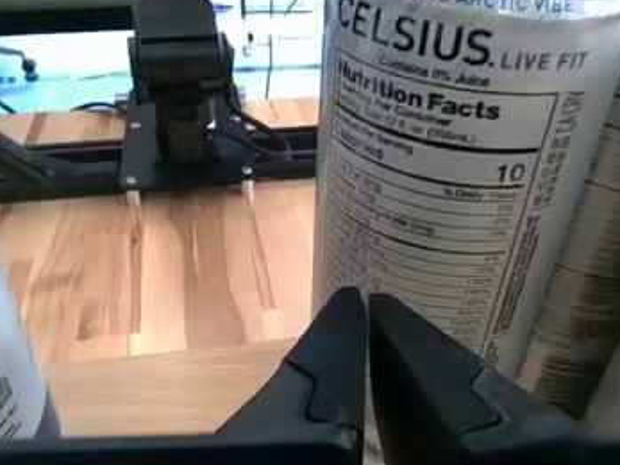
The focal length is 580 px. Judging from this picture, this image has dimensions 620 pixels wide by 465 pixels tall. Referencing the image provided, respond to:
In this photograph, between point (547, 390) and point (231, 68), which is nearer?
point (547, 390)

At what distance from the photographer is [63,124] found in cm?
66.1

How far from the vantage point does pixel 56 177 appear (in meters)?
0.542

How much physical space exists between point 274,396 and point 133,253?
451 millimetres

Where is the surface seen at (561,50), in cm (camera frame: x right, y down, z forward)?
(3.9, -2.8, 8.6)

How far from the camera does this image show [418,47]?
9.0 cm

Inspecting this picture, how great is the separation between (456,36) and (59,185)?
523 millimetres

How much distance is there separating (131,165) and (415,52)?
501 millimetres

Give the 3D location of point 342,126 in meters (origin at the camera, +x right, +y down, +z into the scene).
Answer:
(0.006, -0.021, 0.111)

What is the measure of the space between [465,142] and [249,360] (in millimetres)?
149

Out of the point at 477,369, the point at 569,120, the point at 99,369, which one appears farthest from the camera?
the point at 99,369

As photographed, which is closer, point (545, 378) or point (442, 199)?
point (442, 199)

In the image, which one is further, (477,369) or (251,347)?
(251,347)

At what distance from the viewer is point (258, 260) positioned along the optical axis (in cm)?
48.9

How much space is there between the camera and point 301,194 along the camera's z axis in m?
0.568

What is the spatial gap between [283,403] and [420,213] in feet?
0.175

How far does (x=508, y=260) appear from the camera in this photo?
0.371ft

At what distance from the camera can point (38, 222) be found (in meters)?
0.522

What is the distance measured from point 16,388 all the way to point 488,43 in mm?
119

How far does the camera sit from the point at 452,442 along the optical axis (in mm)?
59

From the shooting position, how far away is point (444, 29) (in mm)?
87

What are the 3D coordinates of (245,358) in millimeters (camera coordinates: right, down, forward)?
(-24, 48, 223)

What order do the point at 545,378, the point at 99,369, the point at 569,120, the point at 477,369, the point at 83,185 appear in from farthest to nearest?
the point at 83,185, the point at 99,369, the point at 545,378, the point at 569,120, the point at 477,369
